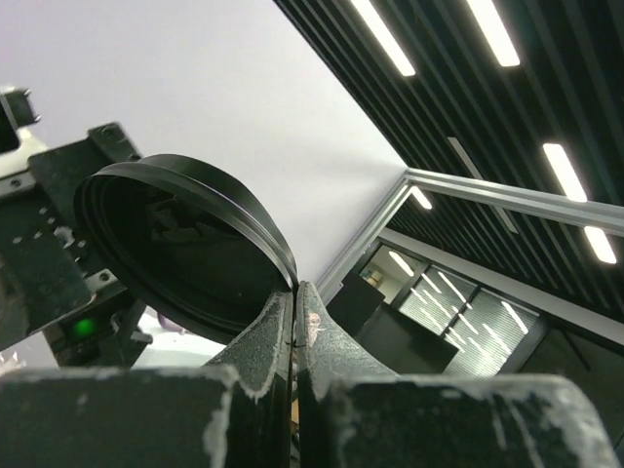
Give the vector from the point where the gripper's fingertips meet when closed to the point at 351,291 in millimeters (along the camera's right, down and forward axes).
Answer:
(109, 131, 966)

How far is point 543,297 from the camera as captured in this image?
3.971m

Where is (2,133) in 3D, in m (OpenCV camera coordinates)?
(-0.191, -0.062, 0.253)

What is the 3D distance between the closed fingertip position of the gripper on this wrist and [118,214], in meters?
0.075

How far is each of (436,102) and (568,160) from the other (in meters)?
0.871

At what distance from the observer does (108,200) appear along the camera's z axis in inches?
6.09

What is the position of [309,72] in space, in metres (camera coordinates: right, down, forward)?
(-0.005, -0.313, 0.817)

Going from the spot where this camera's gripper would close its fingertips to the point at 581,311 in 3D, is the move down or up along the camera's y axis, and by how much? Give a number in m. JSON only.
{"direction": "down", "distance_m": 0.657}

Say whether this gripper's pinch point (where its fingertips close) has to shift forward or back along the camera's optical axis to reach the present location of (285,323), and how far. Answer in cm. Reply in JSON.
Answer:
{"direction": "back", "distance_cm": 4.5}

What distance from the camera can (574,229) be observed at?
290.5 centimetres

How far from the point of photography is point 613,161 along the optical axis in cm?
214.0

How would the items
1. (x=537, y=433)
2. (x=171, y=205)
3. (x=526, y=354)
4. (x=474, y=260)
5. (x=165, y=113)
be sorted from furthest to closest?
(x=474, y=260) > (x=526, y=354) > (x=165, y=113) > (x=171, y=205) > (x=537, y=433)

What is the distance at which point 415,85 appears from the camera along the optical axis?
277.9 centimetres

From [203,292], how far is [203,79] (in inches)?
25.41

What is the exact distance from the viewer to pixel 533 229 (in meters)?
3.274

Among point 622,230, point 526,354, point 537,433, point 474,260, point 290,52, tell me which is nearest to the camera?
point 537,433

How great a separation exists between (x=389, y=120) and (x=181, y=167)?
3.435m

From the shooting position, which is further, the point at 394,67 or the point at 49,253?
the point at 394,67

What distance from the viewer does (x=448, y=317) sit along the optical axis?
4454 mm

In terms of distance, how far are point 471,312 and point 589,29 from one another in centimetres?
315.2

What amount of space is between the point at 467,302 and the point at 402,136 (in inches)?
78.26

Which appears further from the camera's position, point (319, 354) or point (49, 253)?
point (49, 253)

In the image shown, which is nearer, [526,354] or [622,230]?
[622,230]

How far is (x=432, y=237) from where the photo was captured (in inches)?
192.79

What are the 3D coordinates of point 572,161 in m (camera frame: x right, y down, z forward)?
(1.423, -0.397, 2.327)

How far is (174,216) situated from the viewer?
15.7 cm

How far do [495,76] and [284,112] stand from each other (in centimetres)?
183.1
